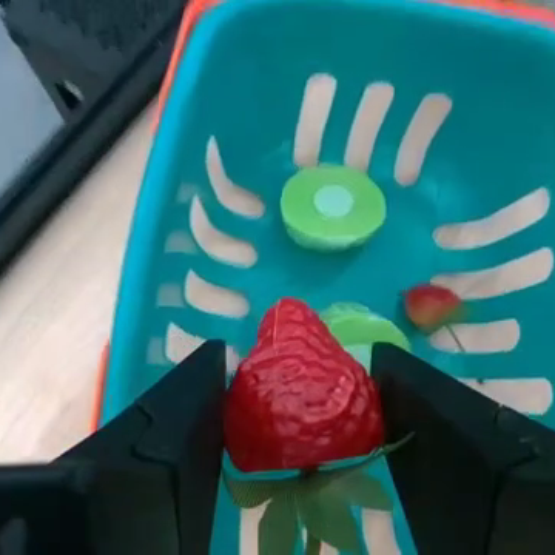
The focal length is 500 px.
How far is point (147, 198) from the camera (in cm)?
14.5
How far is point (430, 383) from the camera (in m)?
0.083
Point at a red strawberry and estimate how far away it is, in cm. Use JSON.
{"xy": [304, 423], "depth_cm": 8.5}
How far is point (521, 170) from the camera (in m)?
0.218
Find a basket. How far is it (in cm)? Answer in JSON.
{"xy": [444, 97], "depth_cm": 21.7}
